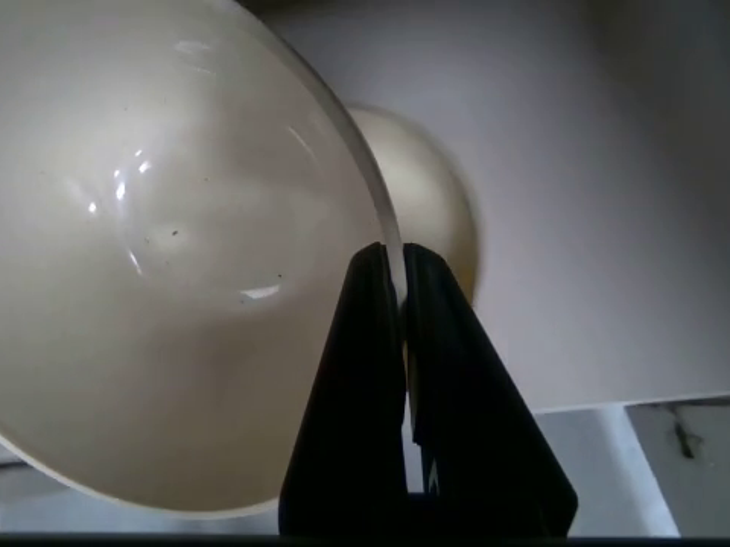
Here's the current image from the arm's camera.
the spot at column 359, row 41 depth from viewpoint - 254 millimetres
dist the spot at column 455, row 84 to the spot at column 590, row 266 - 110 millimetres
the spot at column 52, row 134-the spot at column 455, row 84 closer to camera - the spot at column 52, row 134
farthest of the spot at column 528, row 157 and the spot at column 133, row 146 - the spot at column 528, row 157
